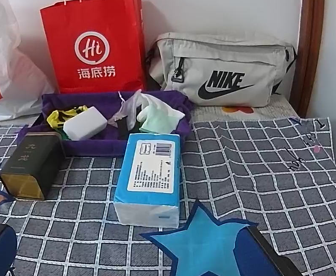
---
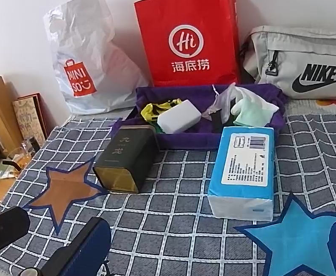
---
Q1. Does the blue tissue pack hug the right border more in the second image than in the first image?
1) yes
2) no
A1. 1)

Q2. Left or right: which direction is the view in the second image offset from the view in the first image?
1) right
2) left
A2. 2)

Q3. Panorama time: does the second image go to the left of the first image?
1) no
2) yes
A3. 2)

